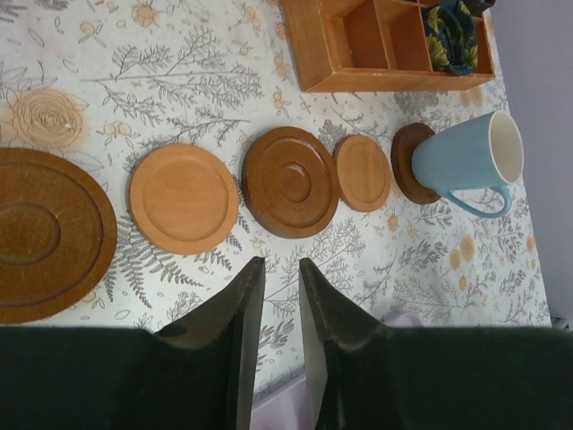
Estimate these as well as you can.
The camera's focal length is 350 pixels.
Of the two, point [491, 312] and point [101, 104], which is closest to the camera? -> Point [101, 104]
which is nearer, point [365, 184] or point [273, 113] -> Point [273, 113]
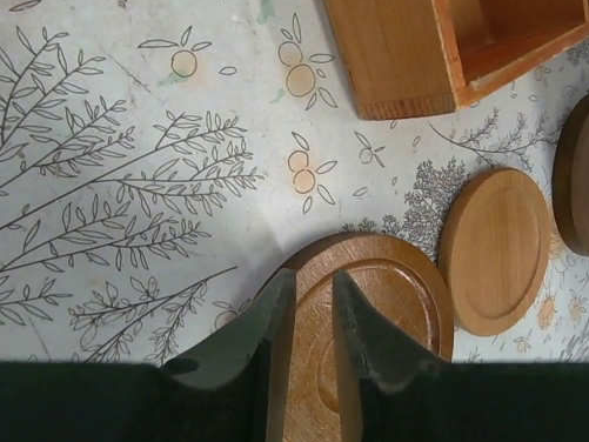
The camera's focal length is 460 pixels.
Of the two, point [166, 54] and point [527, 91], which is closest to the camera? -> Point [166, 54]
which is nearer, point [7, 289] or point [376, 15] -> Point [7, 289]
